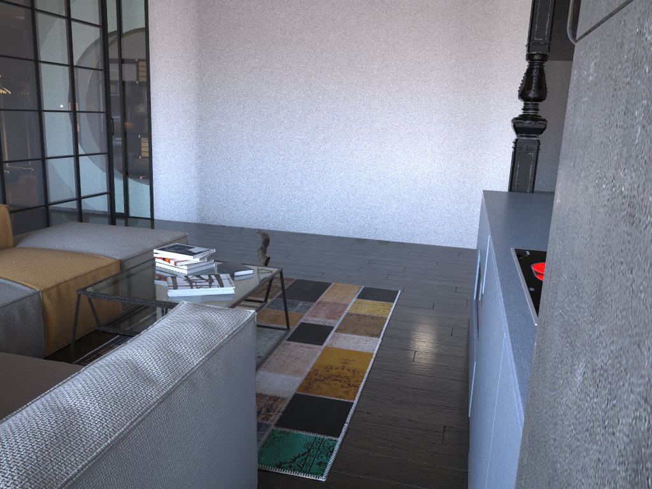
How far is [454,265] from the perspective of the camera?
198 inches

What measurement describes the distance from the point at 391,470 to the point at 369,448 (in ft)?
0.50

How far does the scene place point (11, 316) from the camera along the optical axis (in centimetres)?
258

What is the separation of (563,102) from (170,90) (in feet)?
25.0

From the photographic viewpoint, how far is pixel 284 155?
5998 millimetres

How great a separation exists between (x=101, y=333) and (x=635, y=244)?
323cm

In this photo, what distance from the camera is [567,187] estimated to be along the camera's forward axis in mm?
577

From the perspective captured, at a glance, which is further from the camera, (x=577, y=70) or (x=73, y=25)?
(x=73, y=25)

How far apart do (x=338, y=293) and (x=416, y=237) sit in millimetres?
2029

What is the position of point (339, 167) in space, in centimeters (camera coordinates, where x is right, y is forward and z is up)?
(14, 588, 84)

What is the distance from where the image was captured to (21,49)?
4210mm

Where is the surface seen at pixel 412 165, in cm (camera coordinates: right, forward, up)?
(87, 570, 83)

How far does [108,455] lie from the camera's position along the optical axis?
3.47 ft

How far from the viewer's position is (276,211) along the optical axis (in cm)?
615

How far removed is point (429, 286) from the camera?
4.36 meters

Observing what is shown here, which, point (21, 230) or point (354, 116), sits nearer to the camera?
point (21, 230)

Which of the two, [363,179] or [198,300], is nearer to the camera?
[198,300]

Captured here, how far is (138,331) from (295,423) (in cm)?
93

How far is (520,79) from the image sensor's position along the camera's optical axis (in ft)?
17.4

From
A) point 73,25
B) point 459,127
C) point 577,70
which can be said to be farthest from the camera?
point 459,127

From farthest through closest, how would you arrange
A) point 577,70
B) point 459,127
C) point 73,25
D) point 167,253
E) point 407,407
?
point 459,127, point 73,25, point 167,253, point 407,407, point 577,70

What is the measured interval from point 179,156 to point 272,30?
5.58 ft

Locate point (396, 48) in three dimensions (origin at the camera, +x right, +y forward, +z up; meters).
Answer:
(0.69, 5.50, 1.95)
